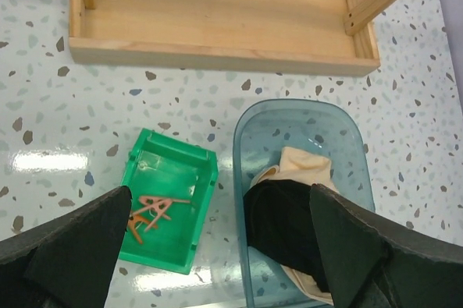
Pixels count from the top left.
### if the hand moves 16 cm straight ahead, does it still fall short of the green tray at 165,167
Yes.

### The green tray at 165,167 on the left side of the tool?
Yes.

